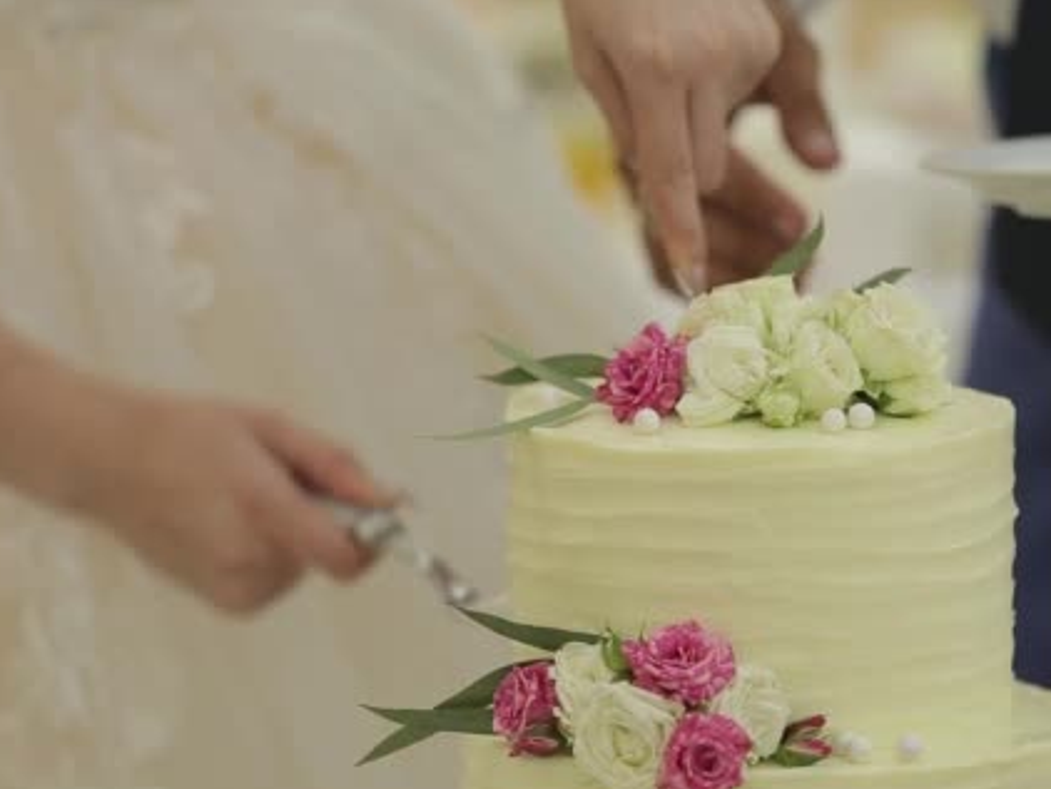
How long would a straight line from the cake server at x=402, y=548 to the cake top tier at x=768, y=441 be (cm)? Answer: Roughly 29.4 cm.
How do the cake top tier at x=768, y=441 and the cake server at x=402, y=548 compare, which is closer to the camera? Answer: The cake top tier.
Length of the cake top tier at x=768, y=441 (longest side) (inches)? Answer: Roughly 7.7 in.
